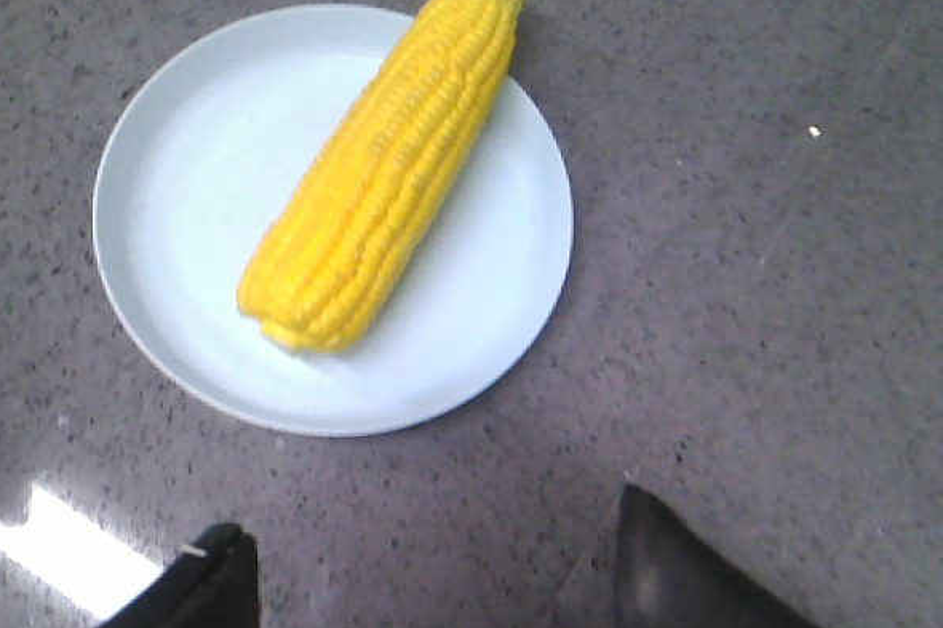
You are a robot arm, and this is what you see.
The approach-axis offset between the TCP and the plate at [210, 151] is two hundred thirty-eight millimetres.
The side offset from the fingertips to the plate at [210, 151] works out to ninety-four millimetres left.
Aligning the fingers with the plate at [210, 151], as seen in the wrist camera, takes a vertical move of thirty-seven millimetres up.
